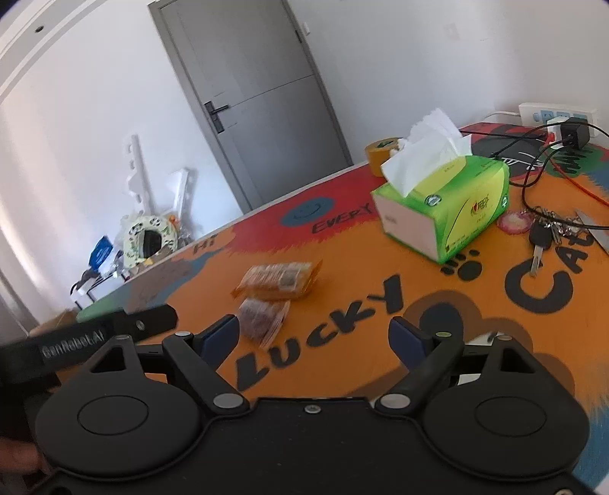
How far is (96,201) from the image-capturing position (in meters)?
1.610

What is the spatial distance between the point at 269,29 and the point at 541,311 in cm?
202.2

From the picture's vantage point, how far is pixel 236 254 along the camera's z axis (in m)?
0.438

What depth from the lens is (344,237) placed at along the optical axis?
1.181 feet

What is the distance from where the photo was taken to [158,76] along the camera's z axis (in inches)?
54.64

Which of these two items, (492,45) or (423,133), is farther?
(492,45)

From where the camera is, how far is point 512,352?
0.237 feet

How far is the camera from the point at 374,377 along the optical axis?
0.187 m

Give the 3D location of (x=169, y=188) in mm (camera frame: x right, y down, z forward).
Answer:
(-974, -432, 1732)

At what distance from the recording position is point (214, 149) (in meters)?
1.710

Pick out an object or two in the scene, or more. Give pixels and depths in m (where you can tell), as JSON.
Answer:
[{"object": "orange biscuit pack", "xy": [279, 280], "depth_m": 0.289}, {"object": "green tissue box", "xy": [443, 201], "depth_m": 0.225}, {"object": "dark brown cake", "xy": [264, 315], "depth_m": 0.257}, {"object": "power strip", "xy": [557, 114]}]

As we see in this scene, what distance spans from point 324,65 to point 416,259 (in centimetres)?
167.5

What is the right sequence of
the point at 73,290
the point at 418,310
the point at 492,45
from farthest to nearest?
1. the point at 73,290
2. the point at 492,45
3. the point at 418,310

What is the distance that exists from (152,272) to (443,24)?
37.76 inches

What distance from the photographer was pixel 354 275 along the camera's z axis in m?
0.291

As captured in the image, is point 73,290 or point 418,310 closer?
point 418,310

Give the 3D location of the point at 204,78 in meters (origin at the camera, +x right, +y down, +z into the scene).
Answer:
(-0.695, -1.115, 1.488)

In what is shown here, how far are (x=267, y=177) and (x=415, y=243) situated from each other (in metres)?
1.750
